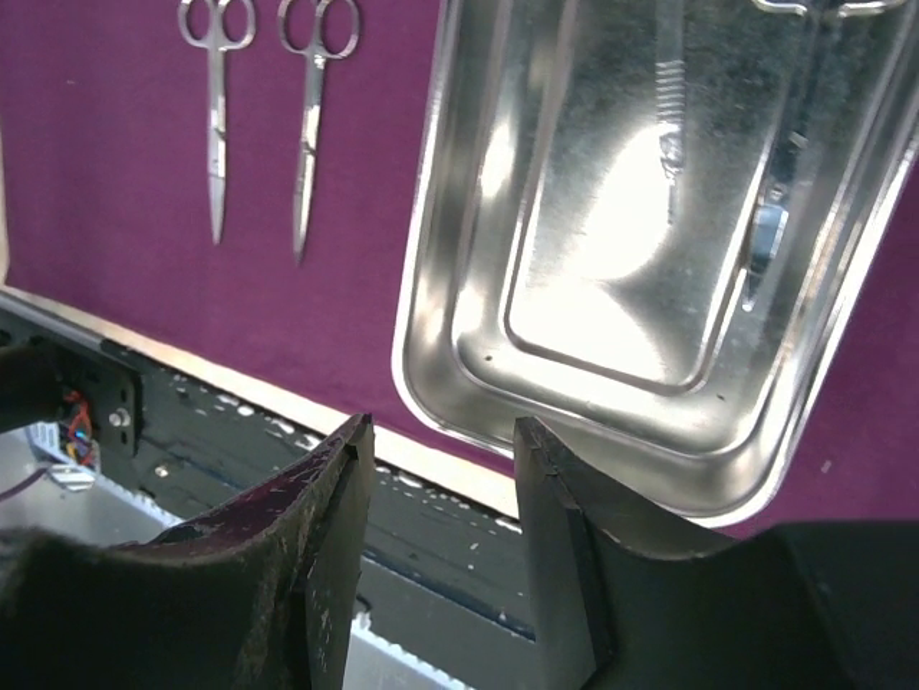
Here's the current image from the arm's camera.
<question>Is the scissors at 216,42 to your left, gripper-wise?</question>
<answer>yes</answer>
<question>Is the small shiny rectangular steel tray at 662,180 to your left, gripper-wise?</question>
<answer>no</answer>
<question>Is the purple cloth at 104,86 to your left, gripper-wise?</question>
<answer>yes</answer>
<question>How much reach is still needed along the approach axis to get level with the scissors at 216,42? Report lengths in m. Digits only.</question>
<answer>0.247</answer>
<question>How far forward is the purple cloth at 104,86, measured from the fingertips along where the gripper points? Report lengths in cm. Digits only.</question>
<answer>27.4</answer>
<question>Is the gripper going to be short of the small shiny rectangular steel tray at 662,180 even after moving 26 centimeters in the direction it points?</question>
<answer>no</answer>
